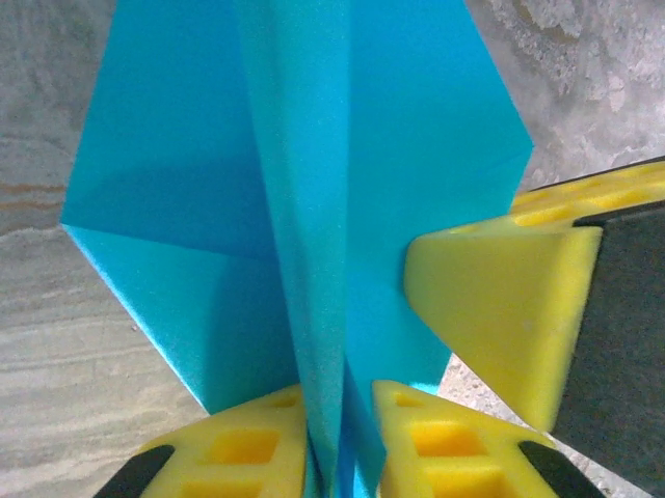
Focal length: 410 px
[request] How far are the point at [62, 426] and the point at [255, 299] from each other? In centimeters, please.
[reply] Best guess: 4.2 centimetres.
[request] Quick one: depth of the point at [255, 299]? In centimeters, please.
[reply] Depth: 8.3 centimetres.
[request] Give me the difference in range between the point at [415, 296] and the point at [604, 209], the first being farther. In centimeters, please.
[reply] Looks like 2.3 centimetres.
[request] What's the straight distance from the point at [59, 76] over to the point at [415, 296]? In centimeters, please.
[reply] Just about 7.8 centimetres.
